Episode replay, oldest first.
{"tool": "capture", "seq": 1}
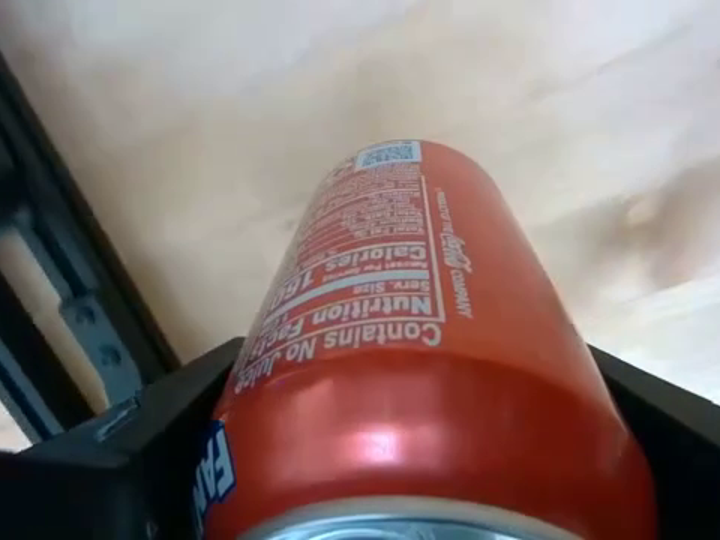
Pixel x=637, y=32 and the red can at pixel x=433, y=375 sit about 19 cm from each other.
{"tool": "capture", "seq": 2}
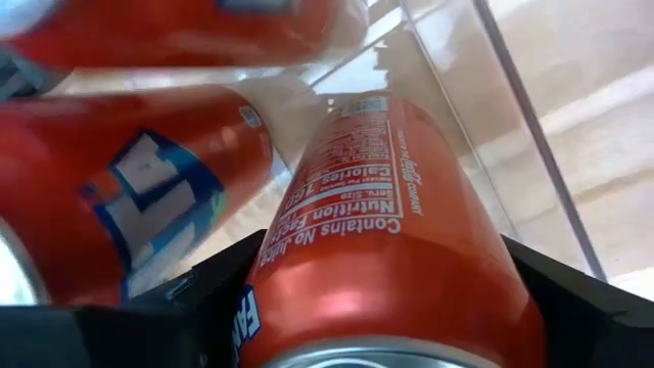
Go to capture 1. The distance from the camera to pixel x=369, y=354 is 6 cm.
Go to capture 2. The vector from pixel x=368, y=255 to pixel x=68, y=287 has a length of 6 cm.
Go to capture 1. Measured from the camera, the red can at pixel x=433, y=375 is 6 cm away.
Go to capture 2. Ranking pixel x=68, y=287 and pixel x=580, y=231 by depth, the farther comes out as pixel x=580, y=231.
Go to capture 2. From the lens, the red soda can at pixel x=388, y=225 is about 6 cm away.
